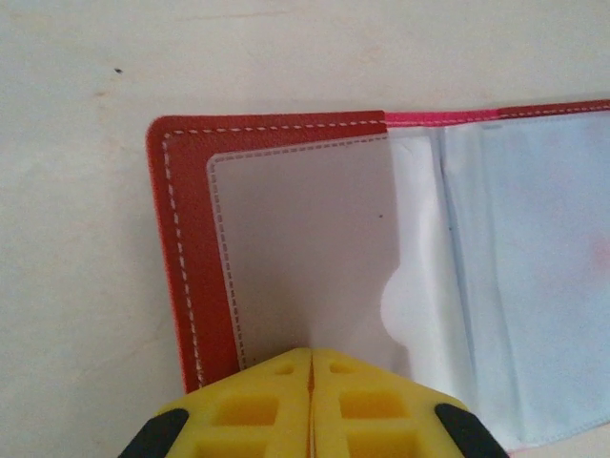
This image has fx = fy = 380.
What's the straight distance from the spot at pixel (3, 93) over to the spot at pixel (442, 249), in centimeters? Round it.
Roughly 11 cm in a straight line.

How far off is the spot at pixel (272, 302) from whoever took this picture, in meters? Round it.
Roughly 0.09 m.

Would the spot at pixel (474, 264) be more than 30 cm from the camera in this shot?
No.

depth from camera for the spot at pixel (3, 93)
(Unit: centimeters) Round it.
The depth is 8 cm.

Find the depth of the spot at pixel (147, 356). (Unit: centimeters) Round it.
It's roughly 9 cm from the lens.

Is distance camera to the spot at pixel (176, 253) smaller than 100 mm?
Yes.

